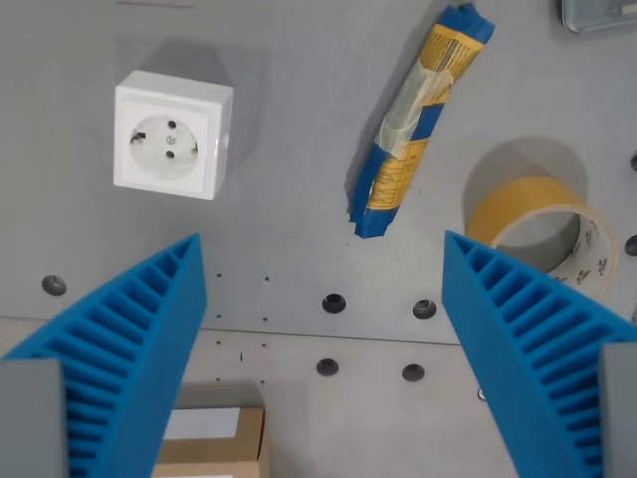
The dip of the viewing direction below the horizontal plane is 64°.
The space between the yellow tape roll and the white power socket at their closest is 17.4 centimeters.
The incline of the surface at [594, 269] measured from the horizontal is 79°.
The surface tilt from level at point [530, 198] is 90°.
